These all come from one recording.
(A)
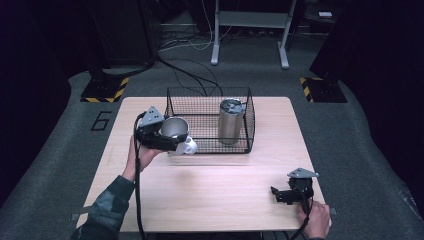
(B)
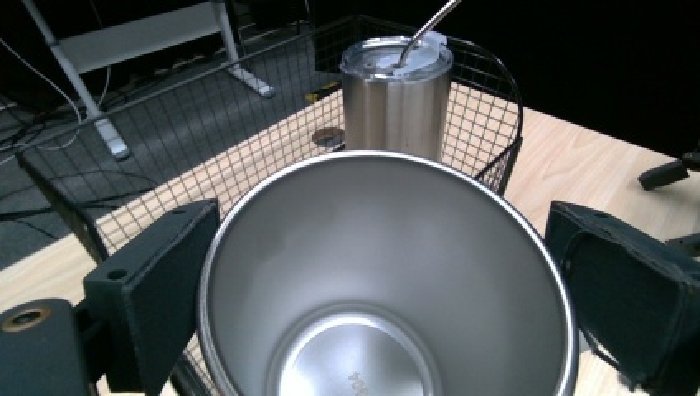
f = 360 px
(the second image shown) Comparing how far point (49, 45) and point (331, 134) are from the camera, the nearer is point (331, 134).
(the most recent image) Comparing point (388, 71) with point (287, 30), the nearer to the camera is point (388, 71).
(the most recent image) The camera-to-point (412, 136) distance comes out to 10.9 inches.
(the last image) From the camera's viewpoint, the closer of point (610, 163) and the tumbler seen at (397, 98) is the tumbler seen at (397, 98).
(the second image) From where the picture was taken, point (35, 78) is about 64.8 inches away.
